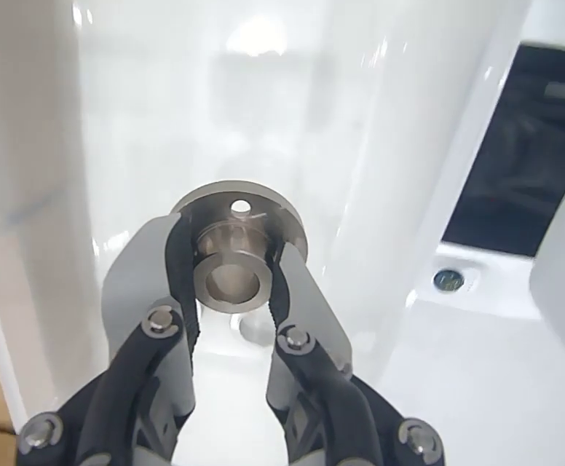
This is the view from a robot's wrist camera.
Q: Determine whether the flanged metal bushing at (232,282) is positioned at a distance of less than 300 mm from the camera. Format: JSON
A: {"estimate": true}
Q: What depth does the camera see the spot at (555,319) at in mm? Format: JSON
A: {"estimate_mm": 266}
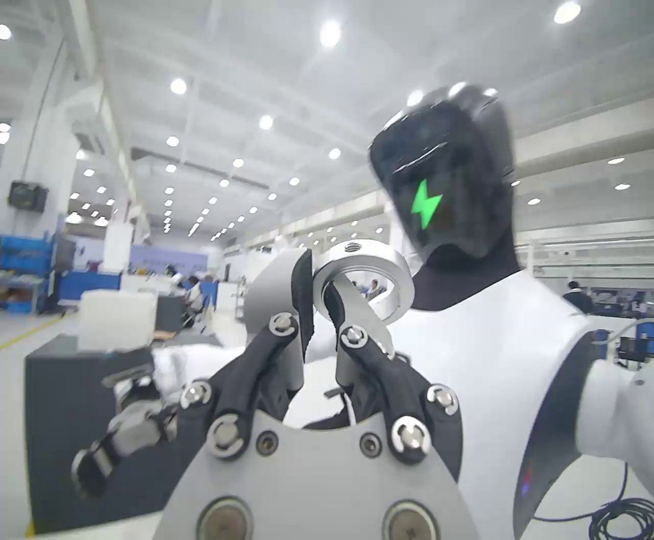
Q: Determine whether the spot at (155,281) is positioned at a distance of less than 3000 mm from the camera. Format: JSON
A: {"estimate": false}
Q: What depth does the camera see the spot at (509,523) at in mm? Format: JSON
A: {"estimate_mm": 208}
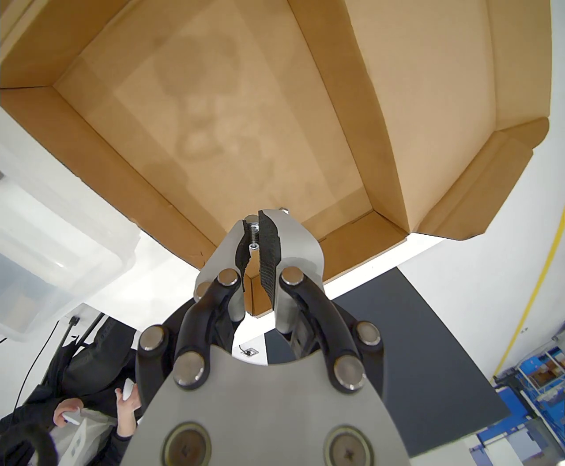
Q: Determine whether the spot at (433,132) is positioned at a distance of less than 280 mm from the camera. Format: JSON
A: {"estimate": true}
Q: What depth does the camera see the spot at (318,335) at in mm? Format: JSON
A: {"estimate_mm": 69}
